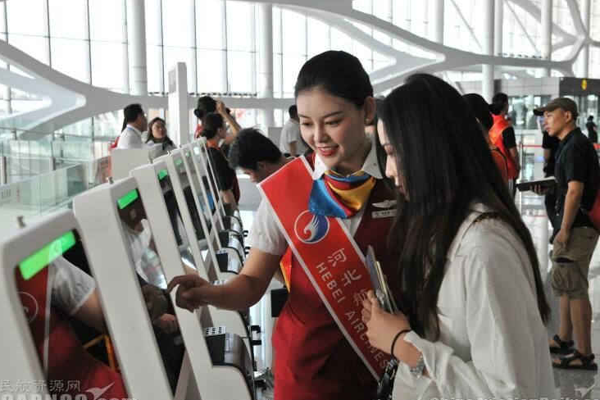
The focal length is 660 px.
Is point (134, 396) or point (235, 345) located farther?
point (235, 345)

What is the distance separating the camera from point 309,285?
1.79 meters

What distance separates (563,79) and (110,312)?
24628 millimetres

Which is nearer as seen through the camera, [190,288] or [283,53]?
[190,288]

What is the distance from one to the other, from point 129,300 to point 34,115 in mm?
20481

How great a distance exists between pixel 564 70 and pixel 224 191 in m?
31.3

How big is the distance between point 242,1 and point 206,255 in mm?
19931

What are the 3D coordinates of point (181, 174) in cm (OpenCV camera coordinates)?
(-48, -11, 271)

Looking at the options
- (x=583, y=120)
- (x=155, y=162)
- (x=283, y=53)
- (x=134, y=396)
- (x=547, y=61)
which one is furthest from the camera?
(x=547, y=61)

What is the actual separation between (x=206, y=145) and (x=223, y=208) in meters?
0.66

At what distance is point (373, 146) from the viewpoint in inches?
71.4

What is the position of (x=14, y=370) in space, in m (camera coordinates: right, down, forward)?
(-0.33, 0.20, 0.78)

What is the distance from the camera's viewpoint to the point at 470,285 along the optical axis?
1243 mm

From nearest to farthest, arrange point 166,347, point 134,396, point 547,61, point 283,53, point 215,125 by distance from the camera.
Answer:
1. point 134,396
2. point 166,347
3. point 215,125
4. point 283,53
5. point 547,61

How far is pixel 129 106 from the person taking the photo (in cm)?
736

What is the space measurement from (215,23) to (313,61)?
22.2 metres

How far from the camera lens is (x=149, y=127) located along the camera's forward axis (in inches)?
324

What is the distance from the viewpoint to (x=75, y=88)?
747 inches

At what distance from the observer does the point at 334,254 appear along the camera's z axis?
1763mm

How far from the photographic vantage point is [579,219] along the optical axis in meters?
4.06

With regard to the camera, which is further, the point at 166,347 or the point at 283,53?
the point at 283,53

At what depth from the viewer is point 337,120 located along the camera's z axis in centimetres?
170

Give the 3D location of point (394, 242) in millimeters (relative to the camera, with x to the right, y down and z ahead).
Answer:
(231, 103, 1618)
